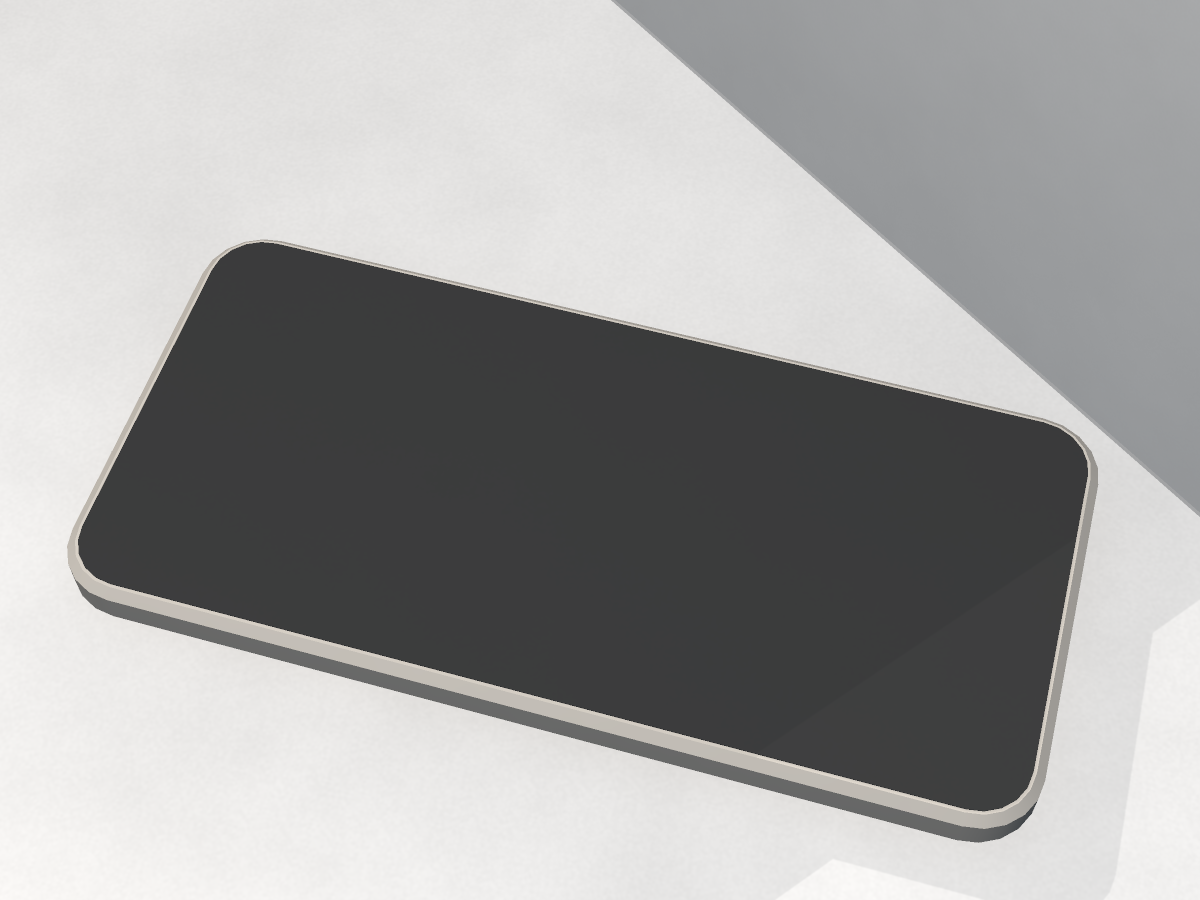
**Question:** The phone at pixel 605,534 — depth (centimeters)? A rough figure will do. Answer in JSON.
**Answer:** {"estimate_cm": 31}

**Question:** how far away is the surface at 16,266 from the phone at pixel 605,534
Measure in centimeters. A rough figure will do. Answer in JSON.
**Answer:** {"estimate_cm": 12}

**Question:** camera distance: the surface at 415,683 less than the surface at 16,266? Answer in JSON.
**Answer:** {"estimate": true}

